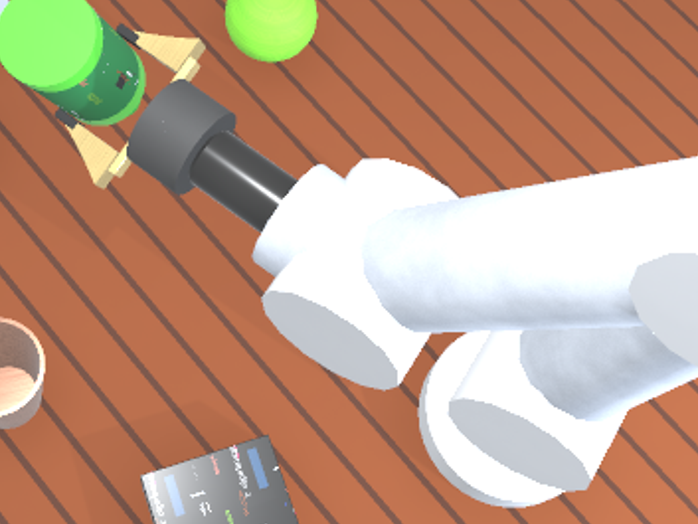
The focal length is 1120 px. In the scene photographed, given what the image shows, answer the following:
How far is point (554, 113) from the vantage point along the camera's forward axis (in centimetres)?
97.5

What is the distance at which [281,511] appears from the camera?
0.784 m

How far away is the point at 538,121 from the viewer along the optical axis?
97.0cm

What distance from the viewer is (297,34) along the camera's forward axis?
2.970ft

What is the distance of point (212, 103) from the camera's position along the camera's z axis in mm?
736
